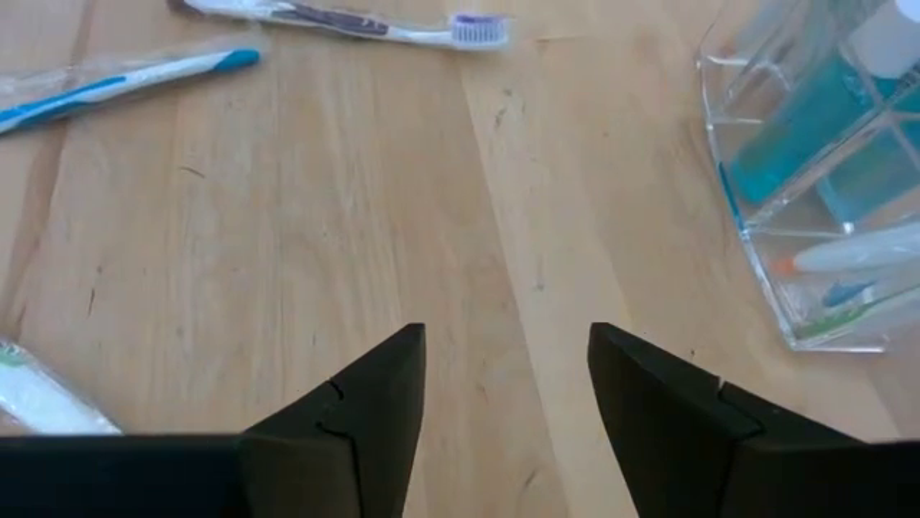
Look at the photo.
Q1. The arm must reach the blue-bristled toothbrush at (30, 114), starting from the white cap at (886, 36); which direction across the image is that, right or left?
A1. left

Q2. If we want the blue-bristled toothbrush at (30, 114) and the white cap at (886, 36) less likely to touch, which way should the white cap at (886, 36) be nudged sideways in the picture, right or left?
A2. right

